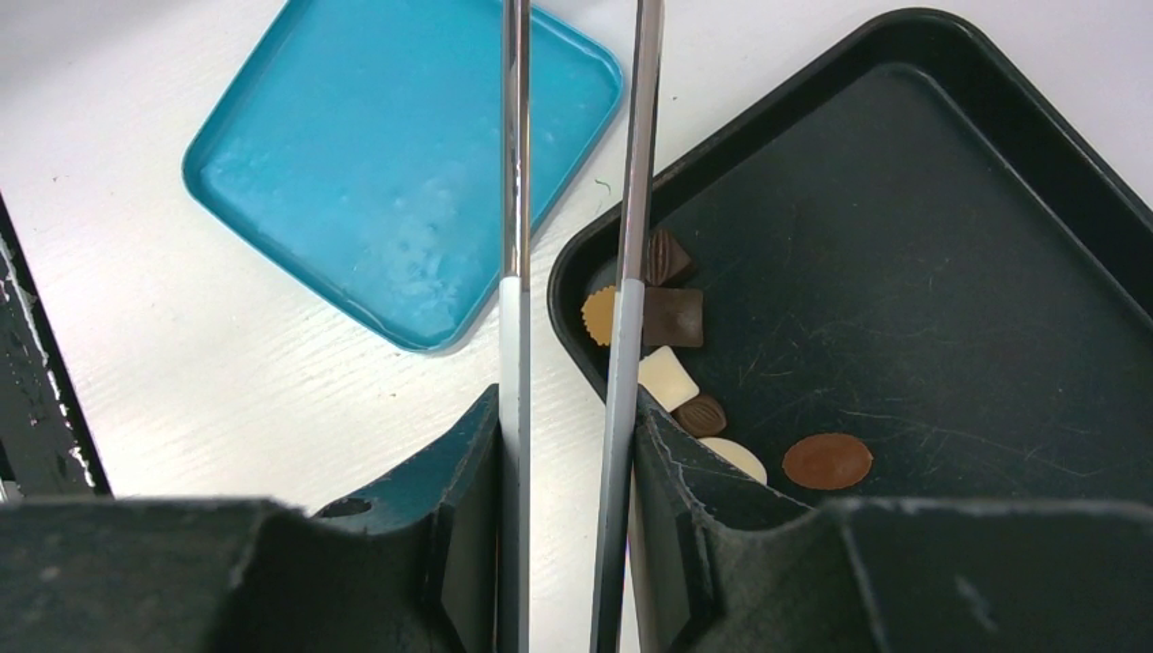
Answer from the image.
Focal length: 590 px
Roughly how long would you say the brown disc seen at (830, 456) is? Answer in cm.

3.9

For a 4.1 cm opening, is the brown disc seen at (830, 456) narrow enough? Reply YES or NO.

YES

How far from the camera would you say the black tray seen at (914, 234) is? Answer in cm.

28.3

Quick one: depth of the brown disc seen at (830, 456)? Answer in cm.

26.4

